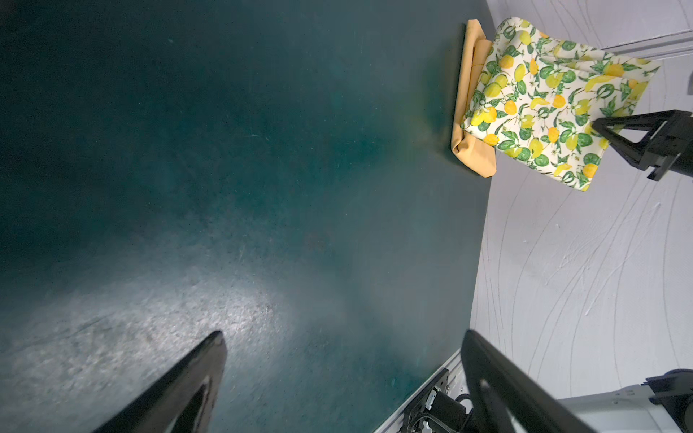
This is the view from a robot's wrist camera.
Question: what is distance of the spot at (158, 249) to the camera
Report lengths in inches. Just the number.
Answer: 5.3

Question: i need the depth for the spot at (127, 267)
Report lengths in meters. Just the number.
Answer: 0.126

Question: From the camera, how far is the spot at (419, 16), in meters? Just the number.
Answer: 0.302

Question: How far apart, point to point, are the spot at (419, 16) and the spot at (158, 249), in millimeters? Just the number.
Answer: 359

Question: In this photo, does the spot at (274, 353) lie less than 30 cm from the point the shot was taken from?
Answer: yes

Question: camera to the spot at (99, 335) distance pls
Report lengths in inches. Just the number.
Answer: 4.8

